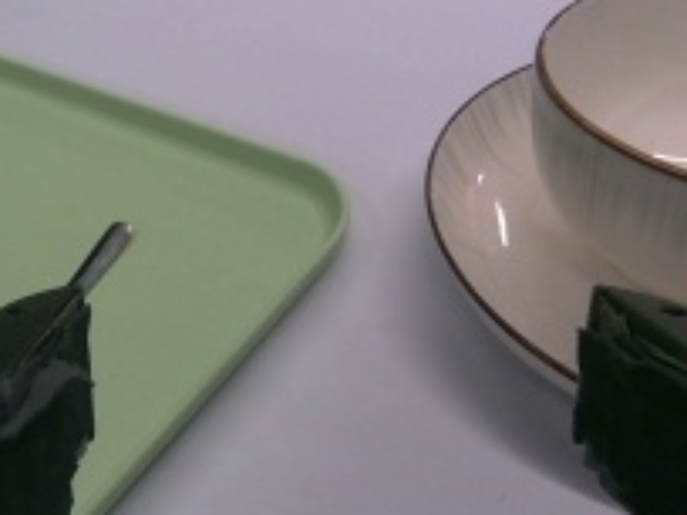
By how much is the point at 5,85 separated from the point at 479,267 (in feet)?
0.870

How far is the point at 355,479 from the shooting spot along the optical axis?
0.684 feet

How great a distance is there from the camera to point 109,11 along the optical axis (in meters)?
0.419

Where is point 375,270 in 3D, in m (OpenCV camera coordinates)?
(0.011, 0.005, 0.265)

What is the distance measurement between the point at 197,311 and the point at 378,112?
0.134m

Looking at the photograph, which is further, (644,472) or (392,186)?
(392,186)

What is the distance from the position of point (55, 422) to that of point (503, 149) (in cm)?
22.1

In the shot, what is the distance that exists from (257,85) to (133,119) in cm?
6.4

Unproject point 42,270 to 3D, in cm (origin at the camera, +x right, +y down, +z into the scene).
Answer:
(-11.5, 0.5, 26.9)

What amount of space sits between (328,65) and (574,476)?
230 mm

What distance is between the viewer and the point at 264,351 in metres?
0.241

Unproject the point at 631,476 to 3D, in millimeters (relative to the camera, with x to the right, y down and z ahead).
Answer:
(34, 26, 91)

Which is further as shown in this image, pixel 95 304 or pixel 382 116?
pixel 382 116

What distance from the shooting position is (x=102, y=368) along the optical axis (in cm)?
23.5

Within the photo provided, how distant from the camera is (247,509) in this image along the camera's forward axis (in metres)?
0.202

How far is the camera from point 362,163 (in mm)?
309

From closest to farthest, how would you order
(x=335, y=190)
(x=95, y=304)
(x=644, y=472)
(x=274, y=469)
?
(x=644, y=472) → (x=274, y=469) → (x=95, y=304) → (x=335, y=190)

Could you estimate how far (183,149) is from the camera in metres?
0.313

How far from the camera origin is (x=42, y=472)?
0.076m

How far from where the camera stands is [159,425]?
21.1 cm

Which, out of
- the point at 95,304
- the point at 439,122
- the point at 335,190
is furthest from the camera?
the point at 439,122

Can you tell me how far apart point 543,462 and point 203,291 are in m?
0.125

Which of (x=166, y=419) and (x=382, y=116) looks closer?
(x=166, y=419)
